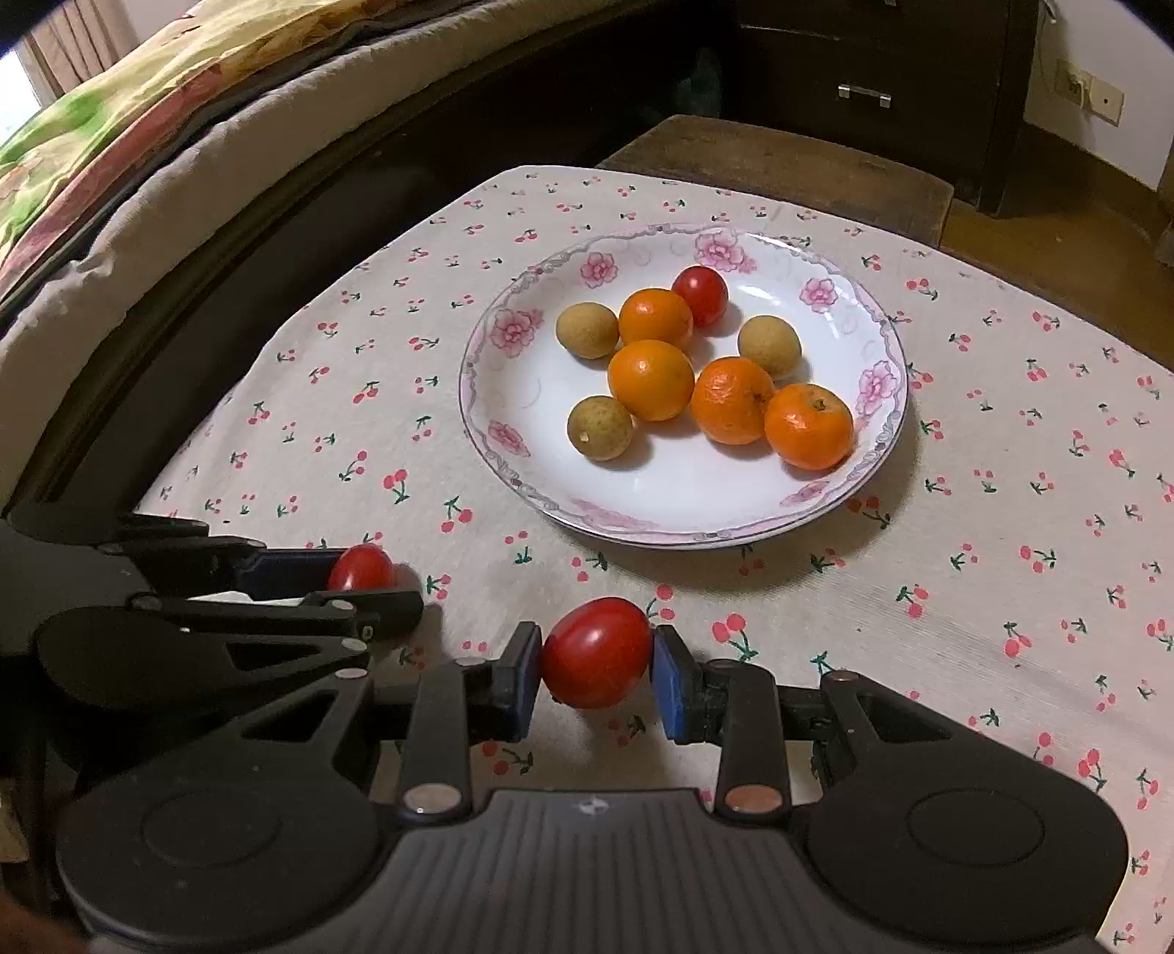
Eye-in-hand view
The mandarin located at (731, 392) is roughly one inch across.
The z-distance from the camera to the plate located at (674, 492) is eight inches.
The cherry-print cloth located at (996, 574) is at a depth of seven inches.
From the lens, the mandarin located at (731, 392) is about eight inches away.
